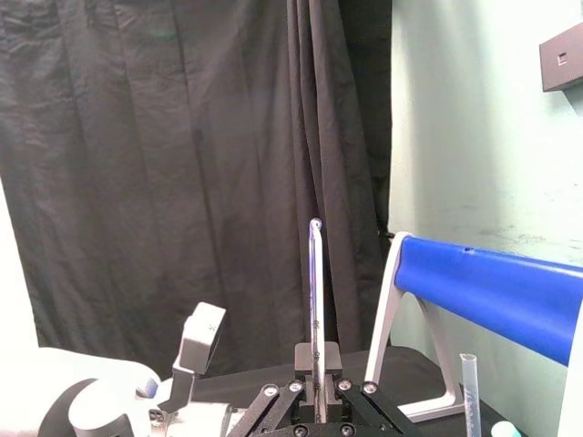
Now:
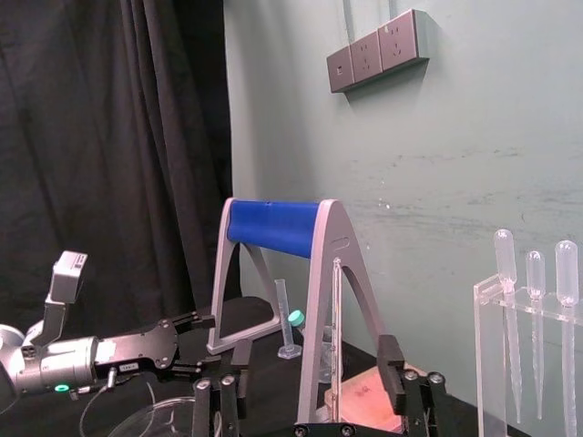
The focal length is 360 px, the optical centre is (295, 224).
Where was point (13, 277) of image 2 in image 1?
[176, 283]
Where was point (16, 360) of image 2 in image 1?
[144, 423]
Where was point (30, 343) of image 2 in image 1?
[157, 407]
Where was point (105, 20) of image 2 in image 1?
[272, 38]
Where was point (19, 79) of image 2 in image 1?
[196, 102]
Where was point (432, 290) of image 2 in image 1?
out of view
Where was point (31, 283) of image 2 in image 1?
[189, 291]
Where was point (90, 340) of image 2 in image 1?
[223, 407]
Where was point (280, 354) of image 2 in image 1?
out of view
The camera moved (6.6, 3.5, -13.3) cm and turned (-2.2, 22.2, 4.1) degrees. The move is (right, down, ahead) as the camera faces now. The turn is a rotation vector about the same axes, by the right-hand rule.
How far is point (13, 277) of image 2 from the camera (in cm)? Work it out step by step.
In image 1: (176, 283)
Lens distortion: small
Corrected for the turn = (176, 283) rotated by (2.2, -22.2, -4.1) degrees = (-5, 297)
Parallax in y = 297 − 277 = 20 px
Pixels from centre = 297 − 224 = 73 px
Depth = (focal length × move down − pixels from centre × move ahead) / parallax = (360 × 3.5 − 73 × (-13.3)) / 20 = (1260 − (-970.9)) / 20 = 2230.9 / 20 = 111.5 cm
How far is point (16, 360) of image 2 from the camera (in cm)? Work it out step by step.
In image 1: (144, 423)
Lens distortion: small
Corrected for the turn = (144, 423) rotated by (2.2, -22.2, -4.1) degrees = (-36, 477)
Parallax in y = 477 − 360 = 117 px
Pixels from centre = 477 − 224 = 253 px
Depth = (focal length × move down − pixels from centre × move ahead) / parallax = (360 × 3.5 − 253 × (-13.3)) / 117 = (1260 − (-3364.9)) / 117 = 4624.9 / 117 = 39.5 cm
